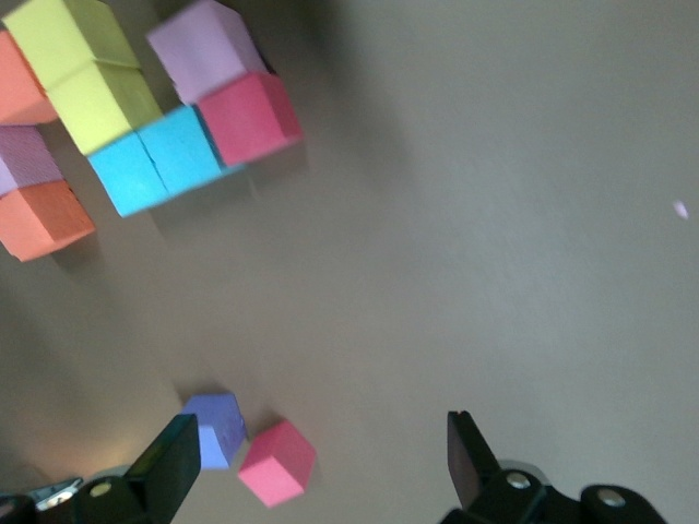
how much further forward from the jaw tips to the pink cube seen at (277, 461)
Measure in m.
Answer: Around 0.290 m.
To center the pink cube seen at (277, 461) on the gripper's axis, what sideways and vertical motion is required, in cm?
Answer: 7.0 cm to the left, 19.8 cm down.
